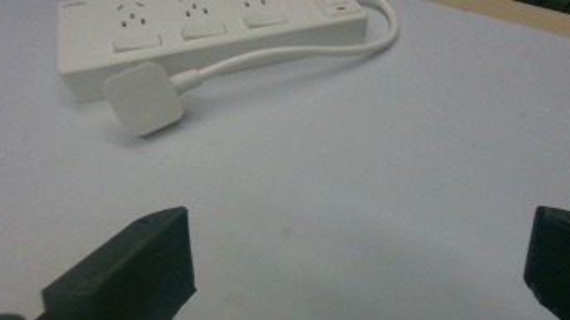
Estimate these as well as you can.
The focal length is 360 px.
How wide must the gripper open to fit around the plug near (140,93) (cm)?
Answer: It's about 3.6 centimeters across.
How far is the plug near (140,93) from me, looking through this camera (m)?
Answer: Approximately 0.208 meters.
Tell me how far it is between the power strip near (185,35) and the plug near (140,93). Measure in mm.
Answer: Around 63 millimeters, point to point.
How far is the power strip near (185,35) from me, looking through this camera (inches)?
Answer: The depth is 9.6 inches.
